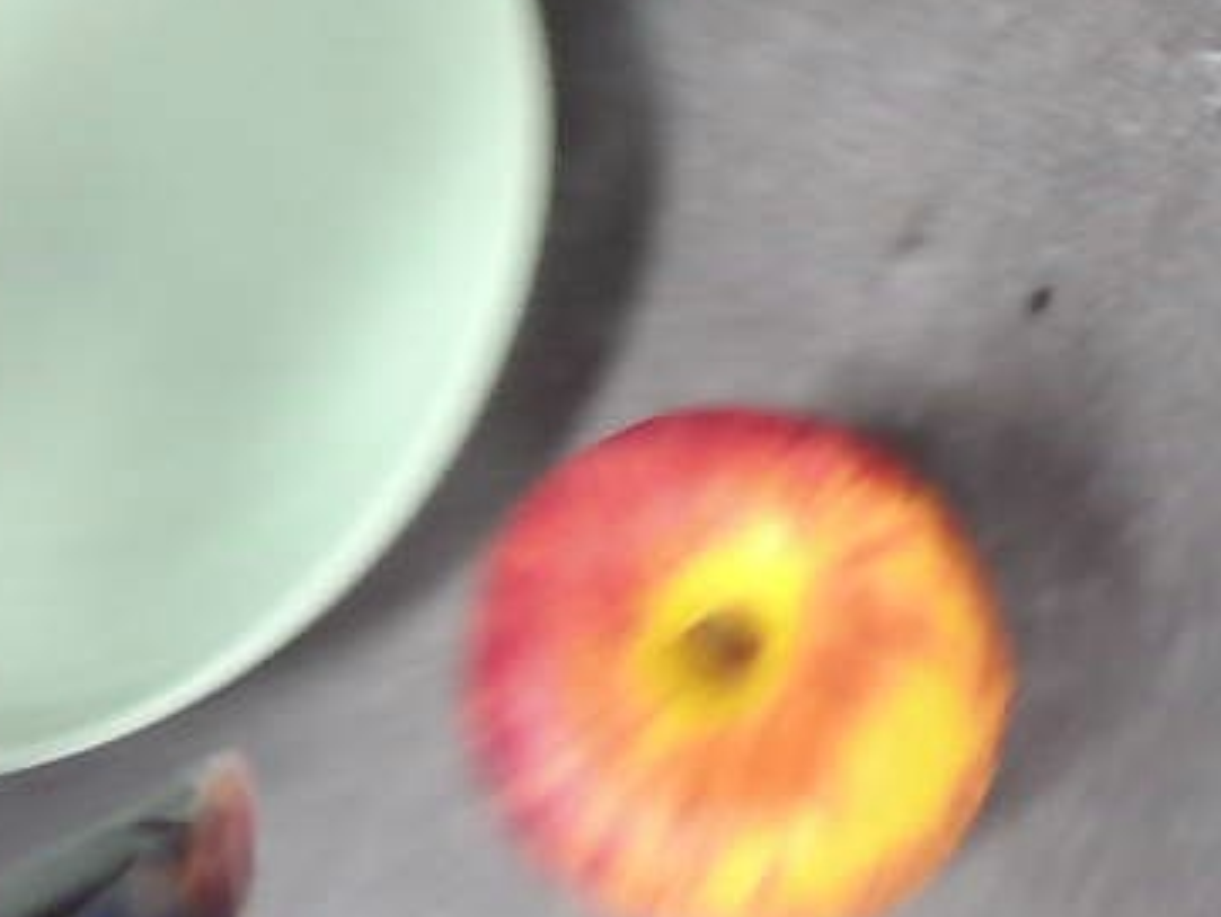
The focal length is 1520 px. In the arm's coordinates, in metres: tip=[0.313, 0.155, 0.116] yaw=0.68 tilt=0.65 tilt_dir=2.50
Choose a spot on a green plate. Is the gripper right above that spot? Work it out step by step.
Green plate: pixel (120, 86)
Spot straight below the gripper: (854, 838)
Offset right in the picture ≈ -0.150 m
Offset up in the picture ≈ 0.144 m
Picture right, in the arm's axes = (cos(yaw), sin(yaw)) = (cos(0.68), sin(0.68)) = (0.778, 0.629)
Picture up, in the arm's axes = (-sin(yaw), cos(yaw)) = (-0.629, 0.778)
Move = offset right × picture right + offset up × picture up = -0.150 × (0.778, 0.629) + 0.144 × (-0.629, 0.778) = (-0.207, 0.018) m
New position = tip + move = (0.313, 0.155) + (-0.207, 0.018) = (0.106, 0.173) m
Distance to move = √((-0.207)² + 0.018²) = 0.208 m
Lined up (within 0.02 m)? 0.208 ≥ 0.02, so no
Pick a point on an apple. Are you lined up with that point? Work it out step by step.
Apple: pixel (742, 675)
Spot straight below the gripper: (854, 838)
Offset right in the picture ≈ -0.014 m
Offset up in the picture ≈ 0.019 m
Picture right, in the arm's axes = (cos(yaw), sin(yaw)) = (cos(0.68), sin(0.68)) = (0.778, 0.629)
Picture up, in the arm's axes = (-sin(yaw), cos(yaw)) = (-0.629, 0.778)
Move = offset right × picture right + offset up × picture up = -0.014 × (0.778, 0.629) + 0.019 × (-0.629, 0.778) = (-0.023, 0.006) m
New position = tip + move = (0.313, 0.155) + (-0.023, 0.006) = (0.290, 0.161) m
Distance to move = √((-0.023)² + 0.006²) = 0.024 m
Lined up (within 0.02 m)? 0.024 ≥ 0.02, so no
